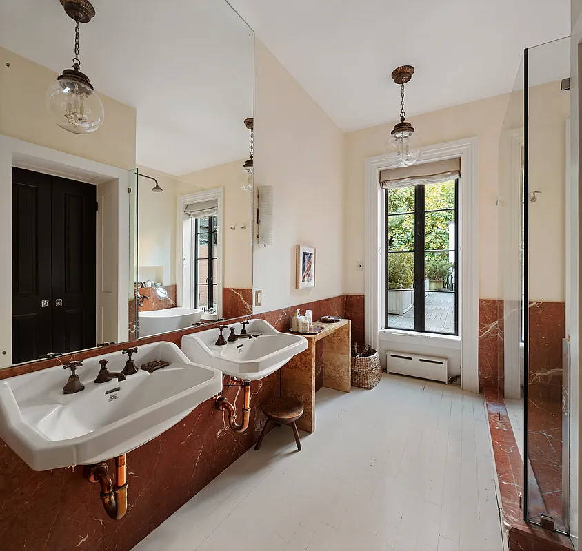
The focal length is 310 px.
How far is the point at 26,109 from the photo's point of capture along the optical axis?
41.5 inches

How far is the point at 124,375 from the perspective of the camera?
122cm

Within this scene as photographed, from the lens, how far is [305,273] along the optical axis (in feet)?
8.93

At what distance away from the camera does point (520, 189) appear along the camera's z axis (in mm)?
1513

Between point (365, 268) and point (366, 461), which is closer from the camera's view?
point (366, 461)

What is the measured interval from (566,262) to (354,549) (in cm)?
145

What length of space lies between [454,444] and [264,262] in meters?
1.81

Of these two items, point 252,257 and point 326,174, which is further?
point 326,174

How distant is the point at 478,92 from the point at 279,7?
2.00 metres

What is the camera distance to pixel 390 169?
3.40m

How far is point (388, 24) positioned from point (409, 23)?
0.44 ft

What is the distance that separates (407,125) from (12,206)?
2635 millimetres

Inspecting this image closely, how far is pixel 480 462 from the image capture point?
1.93 metres

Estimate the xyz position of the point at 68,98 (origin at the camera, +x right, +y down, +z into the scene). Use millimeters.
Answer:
(-828, -659, 1157)

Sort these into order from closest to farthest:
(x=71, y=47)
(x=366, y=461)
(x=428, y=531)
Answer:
(x=71, y=47), (x=428, y=531), (x=366, y=461)

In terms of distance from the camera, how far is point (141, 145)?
1.43m

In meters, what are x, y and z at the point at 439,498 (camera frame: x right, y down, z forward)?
(0.78, 1.17, 1.63)

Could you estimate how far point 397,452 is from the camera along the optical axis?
2.02 metres

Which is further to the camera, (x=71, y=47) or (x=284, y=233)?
(x=284, y=233)

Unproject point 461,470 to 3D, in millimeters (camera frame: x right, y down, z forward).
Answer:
(1018, 1166, 1853)

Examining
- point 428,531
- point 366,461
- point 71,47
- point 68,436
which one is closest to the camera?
point 68,436

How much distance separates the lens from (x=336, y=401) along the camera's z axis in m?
2.79

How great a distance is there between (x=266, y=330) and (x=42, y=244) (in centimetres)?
131
